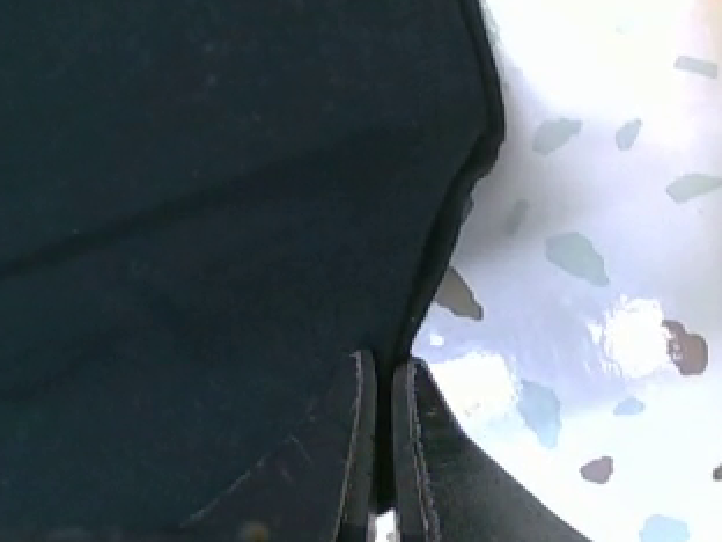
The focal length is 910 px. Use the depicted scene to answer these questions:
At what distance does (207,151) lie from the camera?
275 mm

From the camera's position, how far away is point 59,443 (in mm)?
313

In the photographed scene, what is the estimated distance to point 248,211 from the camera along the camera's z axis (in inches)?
10.74

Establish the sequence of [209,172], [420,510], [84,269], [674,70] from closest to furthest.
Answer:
[420,510]
[674,70]
[209,172]
[84,269]

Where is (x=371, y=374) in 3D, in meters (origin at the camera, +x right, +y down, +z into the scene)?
(0.002, 0.015, 0.132)

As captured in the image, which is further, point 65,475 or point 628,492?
point 65,475

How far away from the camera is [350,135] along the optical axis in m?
0.257

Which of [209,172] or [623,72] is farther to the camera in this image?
[209,172]

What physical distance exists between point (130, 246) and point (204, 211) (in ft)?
0.098

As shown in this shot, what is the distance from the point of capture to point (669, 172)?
234mm

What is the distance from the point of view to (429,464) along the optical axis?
3.79 inches

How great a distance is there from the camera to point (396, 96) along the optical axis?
0.823 feet

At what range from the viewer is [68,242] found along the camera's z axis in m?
0.299

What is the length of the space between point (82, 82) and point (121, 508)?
137mm

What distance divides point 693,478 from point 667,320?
0.150 ft

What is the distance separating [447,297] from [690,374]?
70mm

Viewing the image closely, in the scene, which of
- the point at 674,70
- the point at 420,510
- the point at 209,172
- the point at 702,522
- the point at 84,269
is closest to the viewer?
the point at 420,510

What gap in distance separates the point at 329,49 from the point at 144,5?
62 millimetres

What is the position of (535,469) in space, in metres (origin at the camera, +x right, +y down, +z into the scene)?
(0.051, 0.058, 0.266)

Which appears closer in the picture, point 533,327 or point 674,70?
point 674,70

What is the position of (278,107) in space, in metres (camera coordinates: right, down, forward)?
(-0.024, -0.047, 0.264)

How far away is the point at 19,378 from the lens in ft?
1.034

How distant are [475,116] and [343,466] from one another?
16.5 cm
